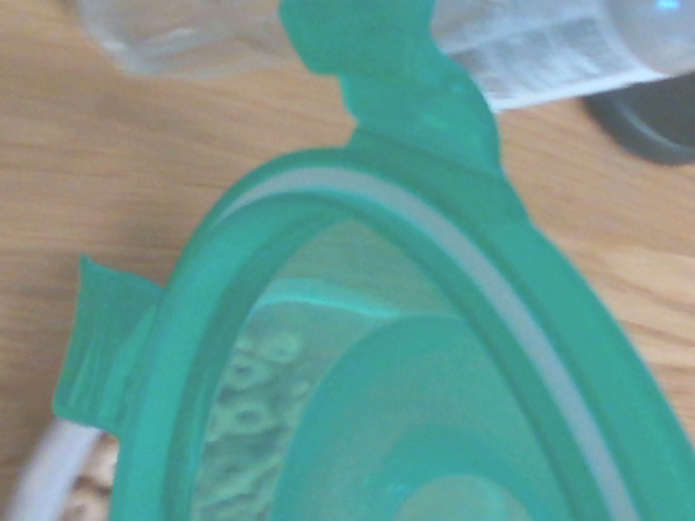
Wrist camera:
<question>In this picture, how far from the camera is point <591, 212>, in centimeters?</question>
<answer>Roughly 51.9 centimeters from the viewpoint.</answer>
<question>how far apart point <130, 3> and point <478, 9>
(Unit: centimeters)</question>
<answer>About 11.4 centimeters, straight-line.</answer>
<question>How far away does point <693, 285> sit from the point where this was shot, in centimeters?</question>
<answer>Close to 55.4 centimeters.</answer>
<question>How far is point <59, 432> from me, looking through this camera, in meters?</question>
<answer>Roughly 0.392 meters from the viewpoint.</answer>
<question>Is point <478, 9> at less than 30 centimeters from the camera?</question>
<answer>No.</answer>
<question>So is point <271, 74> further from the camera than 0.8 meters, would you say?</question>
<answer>No.</answer>
